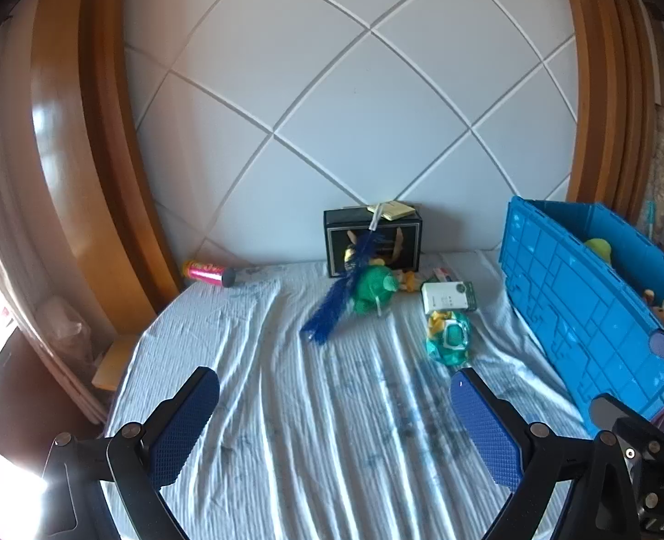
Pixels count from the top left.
Q1. hey which is further back, the spot at (222, 247) or the spot at (462, 130)
A1. spot at (222, 247)

Q2. What's the depth of the spot at (383, 515) in this frame, in cm?
A2. 32.3

Q3. I want to know how far the spot at (289, 209) is from the camera. In cm, please.
A3. 88.3

Q4. Is the spot at (263, 101) less than 140 centimeters from the camera? (Y/N)
A4. Y.

Q5. Is the spot at (354, 444) nearer the camera than the spot at (311, 55), or is it the reverse?
A5. spot at (354, 444)

Q6. For the log: distance between the spot at (222, 247) and the spot at (383, 515), in cm?
A6. 91.8

